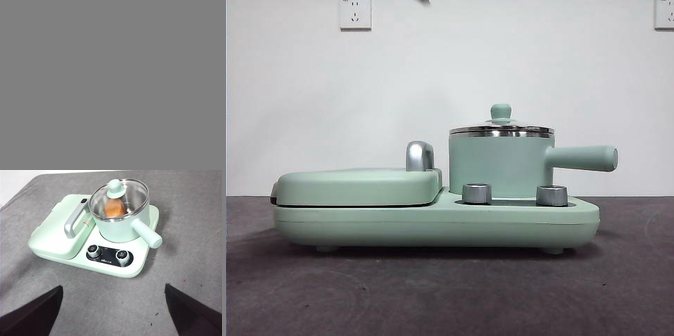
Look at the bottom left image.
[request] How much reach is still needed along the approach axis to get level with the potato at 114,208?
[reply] 308 millimeters.
